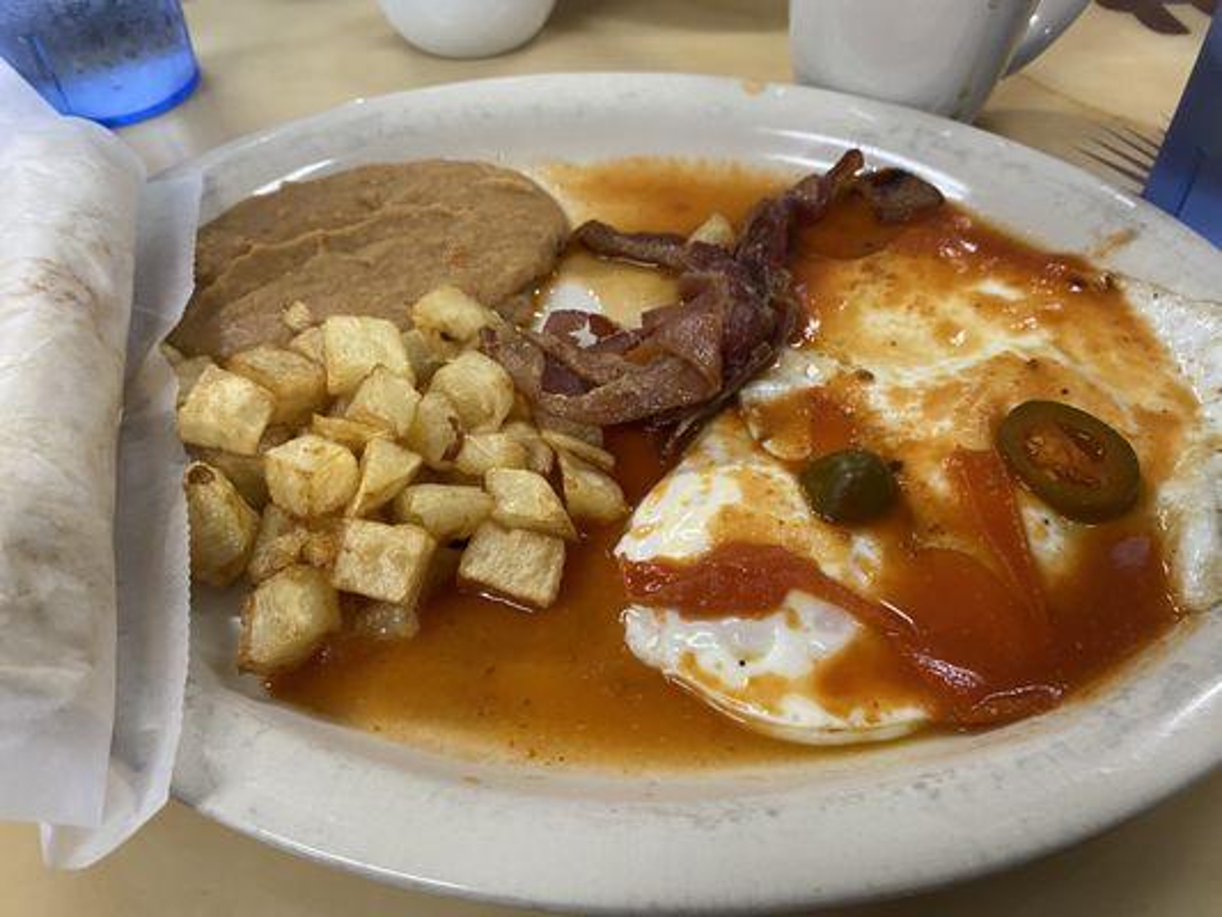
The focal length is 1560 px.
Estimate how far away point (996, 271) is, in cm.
30.7
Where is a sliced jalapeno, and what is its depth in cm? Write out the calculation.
Position in the image: (1071, 459)
Endpoints: (1007, 418), (1133, 503)
Span in pixels = sqrt((1133 - 1007)^2 + (503 - 418)^2) = 152 px
Physical span ≈ 2.5 cm
Distance from the camera = focal length * physical span / span in pixels = 1560 * 2.5 / 152 = 25.7 cm
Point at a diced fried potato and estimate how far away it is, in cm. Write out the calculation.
Position in the image: (216, 526)
Endpoints: (200, 461), (225, 585)
Span in pixels = sqrt((225 - 200)^2 + (585 - 461)^2) = 126 px
Physical span ≈ 2.1 cm
Distance from the camera = focal length * physical span / span in pixels = 1560 * 2.1 / 126 = 26.0 cm
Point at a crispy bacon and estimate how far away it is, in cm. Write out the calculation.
Position in the image: (695, 324)
Endpoints: (539, 406), (911, 177)
Span in pixels = sqrt((911 - 539)^2 + (406 - 177)^2) = 437 px
Physical span ≈ 8.4 cm
Distance from the camera = focal length * physical span / span in pixels = 1560 * 8.4 / 437 = 30.0 cm
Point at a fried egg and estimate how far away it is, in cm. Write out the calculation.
Position in the image: (913, 413)
Endpoints: (629, 633), (1211, 303)
Span in pixels = sqrt((1211 - 629)^2 + (633 - 303)^2) = 669 px
Physical span ≈ 11.9 cm
Distance from the camera = focal length * physical span / span in pixels = 1560 * 11.9 / 669 = 27.7 cm
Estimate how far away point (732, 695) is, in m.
0.249
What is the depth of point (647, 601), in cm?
26.0
